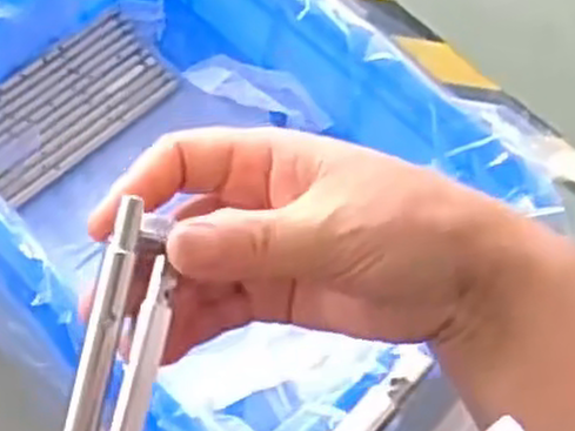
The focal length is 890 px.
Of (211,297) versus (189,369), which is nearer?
(211,297)

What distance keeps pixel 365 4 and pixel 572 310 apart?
713mm

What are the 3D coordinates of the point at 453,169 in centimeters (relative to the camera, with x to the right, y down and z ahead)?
(11.7, -3.3, 65.3)

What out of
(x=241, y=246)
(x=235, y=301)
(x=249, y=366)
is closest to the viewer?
(x=241, y=246)

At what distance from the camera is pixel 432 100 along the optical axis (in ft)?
2.103

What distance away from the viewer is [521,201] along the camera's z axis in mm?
618

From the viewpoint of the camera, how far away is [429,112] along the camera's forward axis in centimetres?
64.4

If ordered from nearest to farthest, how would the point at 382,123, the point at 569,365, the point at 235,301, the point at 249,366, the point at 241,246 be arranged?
1. the point at 241,246
2. the point at 569,365
3. the point at 235,301
4. the point at 249,366
5. the point at 382,123

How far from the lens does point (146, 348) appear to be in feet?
0.842

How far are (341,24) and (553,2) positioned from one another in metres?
0.468

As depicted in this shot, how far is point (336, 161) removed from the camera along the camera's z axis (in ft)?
0.931

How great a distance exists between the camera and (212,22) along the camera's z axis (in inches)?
29.99

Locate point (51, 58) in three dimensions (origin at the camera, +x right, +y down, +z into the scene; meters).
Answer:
(-0.200, -0.134, 0.731)

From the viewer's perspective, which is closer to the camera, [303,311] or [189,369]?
[303,311]

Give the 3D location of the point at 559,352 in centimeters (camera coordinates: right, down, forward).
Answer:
(8.2, 4.2, 28.6)

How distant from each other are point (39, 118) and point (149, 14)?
133 mm

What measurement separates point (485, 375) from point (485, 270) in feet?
0.118

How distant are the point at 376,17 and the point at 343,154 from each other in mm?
704

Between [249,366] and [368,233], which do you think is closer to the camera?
[368,233]

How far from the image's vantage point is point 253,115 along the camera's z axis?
747 mm

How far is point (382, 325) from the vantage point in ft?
0.991

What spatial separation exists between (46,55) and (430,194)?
527 millimetres

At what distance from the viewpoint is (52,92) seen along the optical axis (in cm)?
73.2
